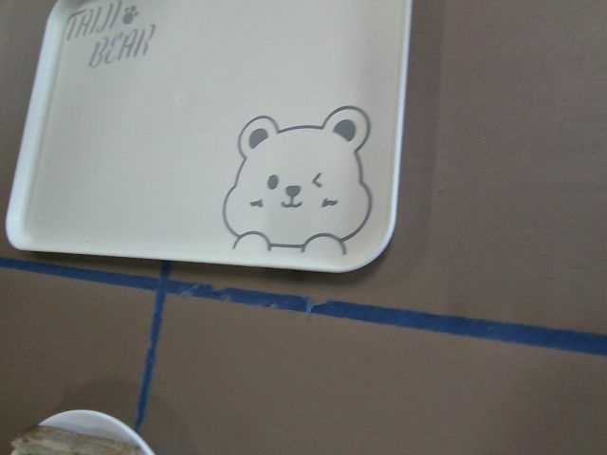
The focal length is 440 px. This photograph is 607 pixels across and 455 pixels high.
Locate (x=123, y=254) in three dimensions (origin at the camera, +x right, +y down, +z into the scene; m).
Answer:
(-0.142, 0.022, 0.344)

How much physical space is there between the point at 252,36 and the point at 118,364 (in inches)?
10.75

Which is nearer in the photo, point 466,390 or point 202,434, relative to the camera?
point 466,390

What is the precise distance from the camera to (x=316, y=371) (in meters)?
0.27

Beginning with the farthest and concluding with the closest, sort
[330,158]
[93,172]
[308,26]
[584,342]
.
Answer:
[93,172] → [308,26] → [330,158] → [584,342]

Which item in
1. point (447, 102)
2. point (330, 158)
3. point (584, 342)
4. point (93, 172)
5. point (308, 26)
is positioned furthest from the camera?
point (93, 172)

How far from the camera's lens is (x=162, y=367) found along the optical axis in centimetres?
31.7

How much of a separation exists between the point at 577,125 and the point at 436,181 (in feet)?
0.26

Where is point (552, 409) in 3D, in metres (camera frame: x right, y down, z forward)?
(0.124, 0.092, 0.218)

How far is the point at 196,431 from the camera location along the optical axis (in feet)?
0.97

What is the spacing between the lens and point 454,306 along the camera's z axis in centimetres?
24.6

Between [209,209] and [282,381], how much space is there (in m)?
0.13

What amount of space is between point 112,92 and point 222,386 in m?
0.28

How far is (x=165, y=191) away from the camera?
34.6cm

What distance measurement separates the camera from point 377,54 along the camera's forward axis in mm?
293

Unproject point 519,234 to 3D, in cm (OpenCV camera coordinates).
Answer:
(11.7, 0.5, 24.0)

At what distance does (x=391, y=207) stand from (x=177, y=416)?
0.670 ft

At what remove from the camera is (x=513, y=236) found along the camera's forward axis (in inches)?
9.47

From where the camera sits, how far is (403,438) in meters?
0.24

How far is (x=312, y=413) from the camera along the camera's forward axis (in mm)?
266

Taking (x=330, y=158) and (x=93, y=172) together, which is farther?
(x=93, y=172)

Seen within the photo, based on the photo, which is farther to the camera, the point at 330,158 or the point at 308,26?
the point at 308,26

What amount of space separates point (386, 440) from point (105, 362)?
221mm
